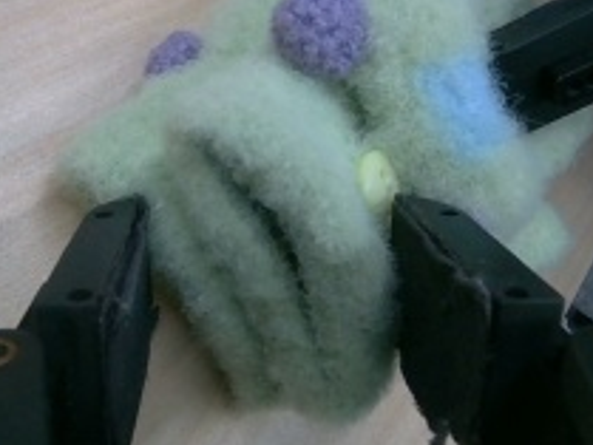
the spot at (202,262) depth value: 92 mm
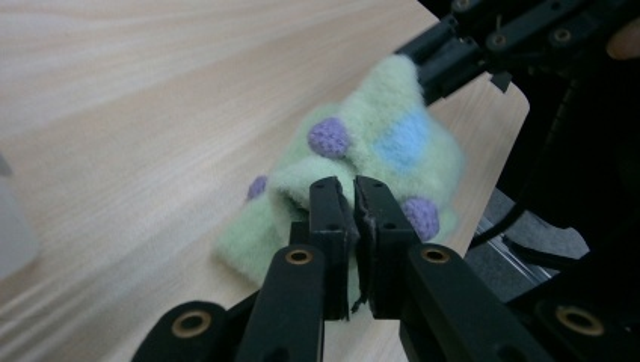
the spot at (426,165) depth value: 123 mm
